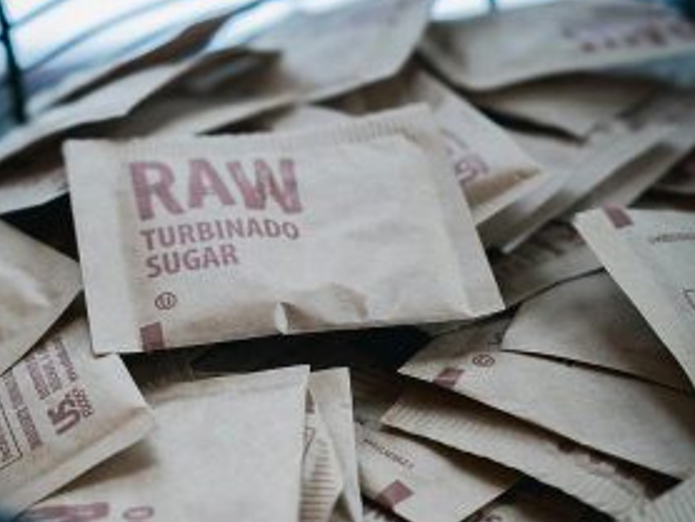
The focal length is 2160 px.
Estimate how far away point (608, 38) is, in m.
0.435
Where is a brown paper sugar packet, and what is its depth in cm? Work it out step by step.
Position in the image: (276, 233)
Edges: (81, 243), (471, 228)
Size in the image = sqrt((471 - 81)^2 + (243 - 228)^2) = 390 px
True size: about 6.8 cm
Depth = focal length * true size / size in the image = 2160 * 6.8 / 390 = 37.7 cm
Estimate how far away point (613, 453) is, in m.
0.354
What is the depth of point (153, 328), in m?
0.363
